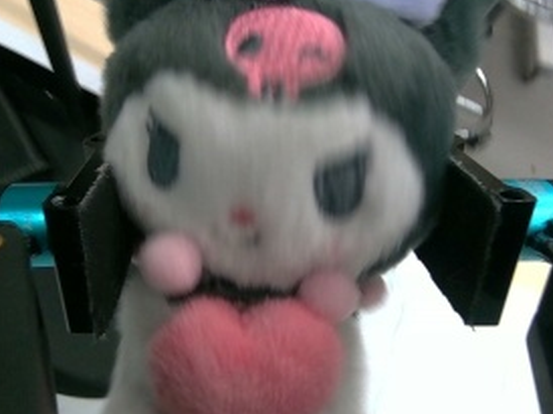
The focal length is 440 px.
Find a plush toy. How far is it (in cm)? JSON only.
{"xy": [291, 63], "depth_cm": 7.8}
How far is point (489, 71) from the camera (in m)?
1.372
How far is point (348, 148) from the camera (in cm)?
7.7
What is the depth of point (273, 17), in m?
0.080
